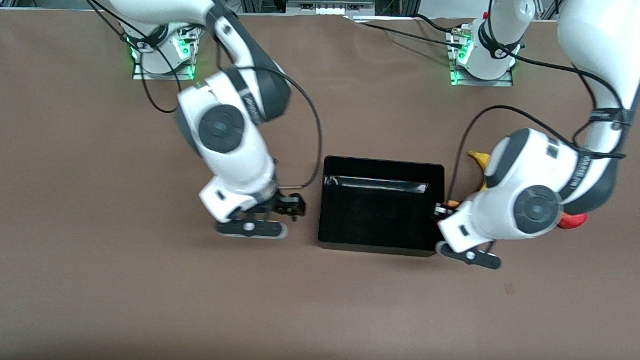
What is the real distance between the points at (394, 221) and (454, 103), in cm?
44.1
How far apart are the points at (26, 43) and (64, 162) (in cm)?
48.0
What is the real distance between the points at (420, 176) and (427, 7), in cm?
154.6
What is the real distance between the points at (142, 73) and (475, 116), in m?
1.066
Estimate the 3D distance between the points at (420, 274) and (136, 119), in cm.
96.2
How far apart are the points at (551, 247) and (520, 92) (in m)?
0.501
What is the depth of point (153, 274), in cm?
105.5
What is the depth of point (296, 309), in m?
1.028
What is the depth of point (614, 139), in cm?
59.2
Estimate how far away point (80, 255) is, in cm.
107.3
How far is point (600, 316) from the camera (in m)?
1.022
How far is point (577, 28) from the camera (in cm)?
57.6
